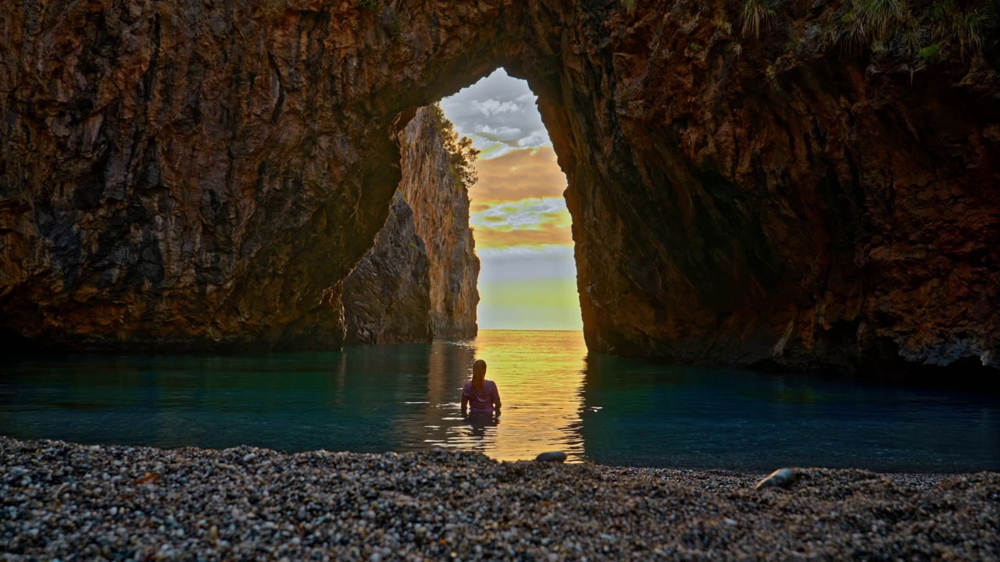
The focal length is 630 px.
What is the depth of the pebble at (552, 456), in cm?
673.4
